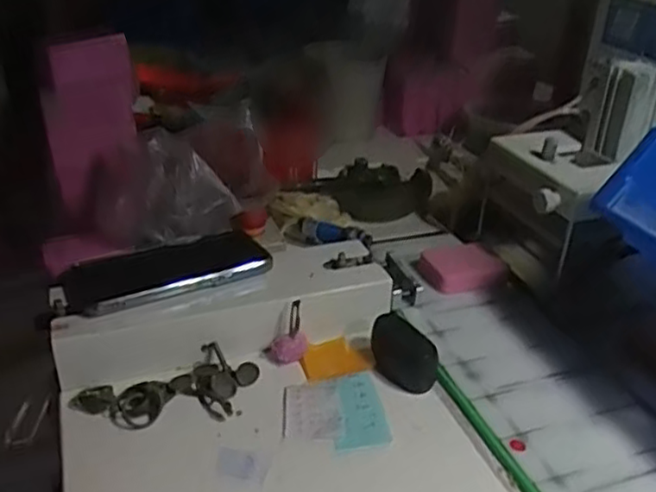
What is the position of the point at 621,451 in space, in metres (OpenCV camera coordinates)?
(0.188, 0.131, 0.435)

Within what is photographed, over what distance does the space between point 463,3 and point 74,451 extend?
2.456 feet

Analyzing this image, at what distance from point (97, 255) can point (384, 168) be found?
37.6 cm

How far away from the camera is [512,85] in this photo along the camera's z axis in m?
0.954

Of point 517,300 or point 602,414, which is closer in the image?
point 602,414

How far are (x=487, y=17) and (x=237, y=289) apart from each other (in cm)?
64.3

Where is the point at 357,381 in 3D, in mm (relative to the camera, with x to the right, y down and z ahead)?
(22, 99, 496)

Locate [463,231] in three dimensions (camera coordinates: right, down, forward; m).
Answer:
(0.138, -0.015, 0.695)

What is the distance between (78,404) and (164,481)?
0.278ft

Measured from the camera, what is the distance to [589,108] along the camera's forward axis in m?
0.593

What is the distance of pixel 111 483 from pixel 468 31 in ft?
2.523

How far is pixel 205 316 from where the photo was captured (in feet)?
1.613

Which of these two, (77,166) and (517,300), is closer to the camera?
(517,300)

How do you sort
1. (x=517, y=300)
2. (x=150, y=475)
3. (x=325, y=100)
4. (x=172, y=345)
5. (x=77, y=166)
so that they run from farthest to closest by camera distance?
1. (x=325, y=100)
2. (x=77, y=166)
3. (x=517, y=300)
4. (x=172, y=345)
5. (x=150, y=475)

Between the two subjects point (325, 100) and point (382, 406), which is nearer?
point (382, 406)

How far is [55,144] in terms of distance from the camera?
600 mm

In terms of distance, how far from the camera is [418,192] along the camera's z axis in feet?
2.487

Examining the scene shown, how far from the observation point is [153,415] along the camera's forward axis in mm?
465

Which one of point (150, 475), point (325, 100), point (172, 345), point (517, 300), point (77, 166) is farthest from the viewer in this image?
point (325, 100)

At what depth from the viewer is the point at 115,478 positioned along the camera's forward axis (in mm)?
451

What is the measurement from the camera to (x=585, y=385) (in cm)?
48.8

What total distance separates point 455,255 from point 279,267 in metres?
0.161

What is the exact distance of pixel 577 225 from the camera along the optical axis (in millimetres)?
545
